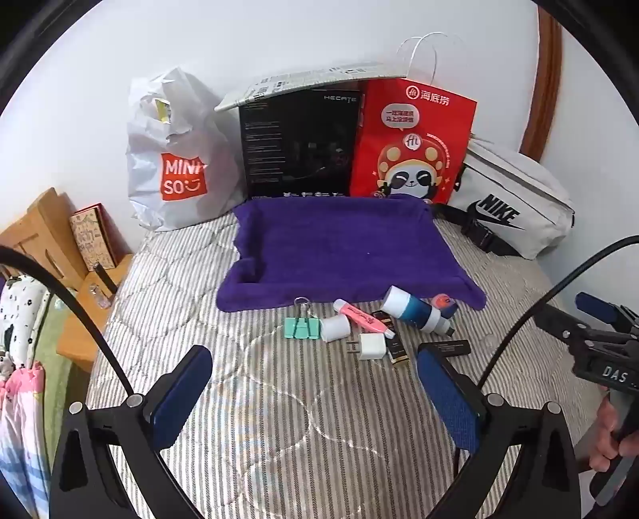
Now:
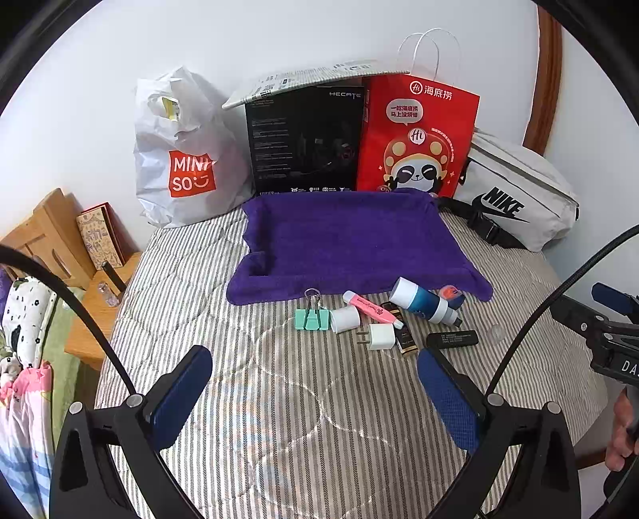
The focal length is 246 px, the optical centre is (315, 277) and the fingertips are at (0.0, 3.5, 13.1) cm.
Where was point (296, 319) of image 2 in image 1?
[285, 328]
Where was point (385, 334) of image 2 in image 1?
[375, 344]
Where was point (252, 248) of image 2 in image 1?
[242, 254]
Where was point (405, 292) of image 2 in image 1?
[396, 301]
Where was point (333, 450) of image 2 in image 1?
[322, 460]
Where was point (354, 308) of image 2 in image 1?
[345, 317]
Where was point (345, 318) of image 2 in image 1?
[335, 327]
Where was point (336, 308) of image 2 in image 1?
[326, 316]
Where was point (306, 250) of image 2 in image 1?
[297, 257]
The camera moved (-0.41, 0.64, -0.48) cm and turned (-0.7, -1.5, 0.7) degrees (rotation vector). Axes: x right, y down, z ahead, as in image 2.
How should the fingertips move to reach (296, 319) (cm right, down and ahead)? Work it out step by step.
Match in image 1: (285, 328)
Lens distortion: small
Without the rotation = (285, 328) rotated by (0.7, 1.5, -0.7) degrees = (292, 325)
Parallax in y = 325 - 319 = 6 px, too small to triangulate
Depth by eye ~ 30.3 cm
Right of the camera = (x - centre x) * depth / focal length = (296 - 315) * 30.3 / 246 = -2.3 cm
Down from the camera = (y - centre y) * depth / focal length = (319 - 277) * 30.3 / 246 = 5.2 cm
From the fingertips = (right, down, depth) - fingertips = (-2.3, 5.2, 30.3) - (0.0, 3.5, 13.1) = (-2.3, 1.7, 17.2) cm
Between the fingers? no
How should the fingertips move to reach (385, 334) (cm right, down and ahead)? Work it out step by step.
Match in image 1: (375, 344)
Lens distortion: small
Without the rotation = (375, 344) rotated by (0.7, 1.5, -0.7) degrees = (382, 340)
Parallax in y = 340 - 334 = 6 px, too small to triangulate
Depth by eye ~ 27.1 cm
Right of the camera ~ 8.1 cm
Down from the camera ~ 6.7 cm
From the fingertips = (right, down, depth) - fingertips = (8.1, 6.7, 27.1) - (0.0, 3.5, 13.1) = (8.1, 3.2, 14.0) cm
Between the fingers? no
